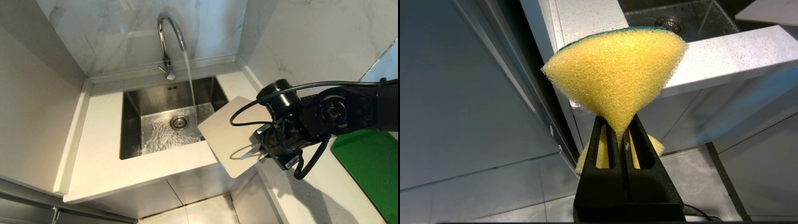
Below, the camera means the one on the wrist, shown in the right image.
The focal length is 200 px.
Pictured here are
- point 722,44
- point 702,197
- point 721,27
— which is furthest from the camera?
point 702,197

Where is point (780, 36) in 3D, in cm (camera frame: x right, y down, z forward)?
(40.5, -17.6, 44.9)

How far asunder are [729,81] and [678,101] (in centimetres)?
11.6

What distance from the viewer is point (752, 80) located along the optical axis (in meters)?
0.473

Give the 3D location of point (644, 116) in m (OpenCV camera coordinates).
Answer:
(0.117, 0.007, 0.538)

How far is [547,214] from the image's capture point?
1.019 m

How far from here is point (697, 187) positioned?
1.043 metres

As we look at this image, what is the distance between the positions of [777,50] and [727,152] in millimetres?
634

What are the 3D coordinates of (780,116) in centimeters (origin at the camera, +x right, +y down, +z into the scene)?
(57.1, 0.9, 63.3)

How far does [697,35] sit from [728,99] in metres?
0.330

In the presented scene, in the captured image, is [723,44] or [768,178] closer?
[723,44]

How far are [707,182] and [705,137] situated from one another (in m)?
0.315

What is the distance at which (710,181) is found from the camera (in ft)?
3.465

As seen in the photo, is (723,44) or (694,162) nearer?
(723,44)

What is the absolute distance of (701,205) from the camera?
100.7 centimetres

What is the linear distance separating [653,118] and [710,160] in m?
0.755

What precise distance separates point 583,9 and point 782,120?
693 mm

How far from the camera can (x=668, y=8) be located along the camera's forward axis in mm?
828

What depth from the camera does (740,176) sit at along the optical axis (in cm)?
90.2

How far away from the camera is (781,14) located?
1.574 ft

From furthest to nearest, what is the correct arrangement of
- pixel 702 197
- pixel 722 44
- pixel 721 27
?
pixel 702 197 → pixel 721 27 → pixel 722 44

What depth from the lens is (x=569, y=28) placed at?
465 mm

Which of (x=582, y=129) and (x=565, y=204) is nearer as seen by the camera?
(x=582, y=129)
